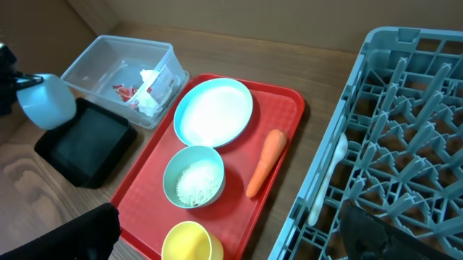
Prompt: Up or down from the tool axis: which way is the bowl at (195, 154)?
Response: For pointing at the bowl at (195, 154), the required vertical shift in the gripper's frame is down.

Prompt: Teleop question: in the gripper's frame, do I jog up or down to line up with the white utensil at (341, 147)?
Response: In the end effector's frame, pointing straight at the white utensil at (341, 147) requires the gripper to move down.

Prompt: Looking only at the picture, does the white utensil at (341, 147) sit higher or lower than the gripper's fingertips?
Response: The white utensil at (341, 147) is higher in the picture.

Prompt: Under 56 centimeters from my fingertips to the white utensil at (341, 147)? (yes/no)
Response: Yes.

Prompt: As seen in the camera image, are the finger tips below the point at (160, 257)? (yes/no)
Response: No.

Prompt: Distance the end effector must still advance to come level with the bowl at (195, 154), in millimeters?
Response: The bowl at (195, 154) is 324 millimeters ahead.

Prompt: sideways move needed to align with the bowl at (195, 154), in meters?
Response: 0.067 meters left to line up with the bowl at (195, 154).

